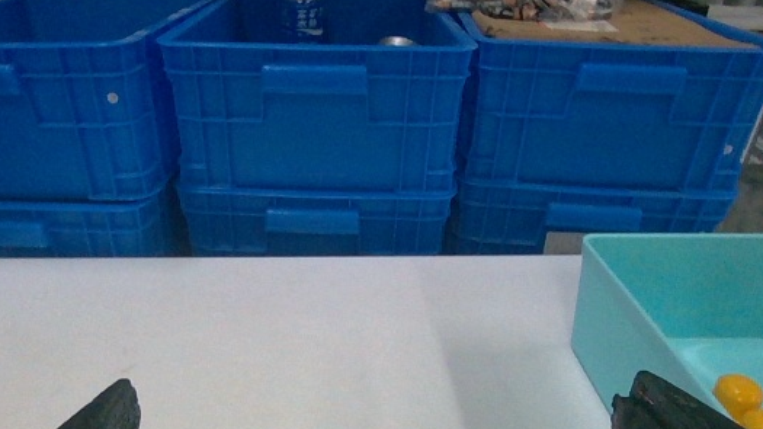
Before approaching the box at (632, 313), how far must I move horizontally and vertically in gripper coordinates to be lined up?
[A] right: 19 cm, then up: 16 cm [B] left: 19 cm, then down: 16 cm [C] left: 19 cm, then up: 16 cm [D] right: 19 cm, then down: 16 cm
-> D
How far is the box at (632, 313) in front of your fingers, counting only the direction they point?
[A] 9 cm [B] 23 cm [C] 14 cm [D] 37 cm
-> B
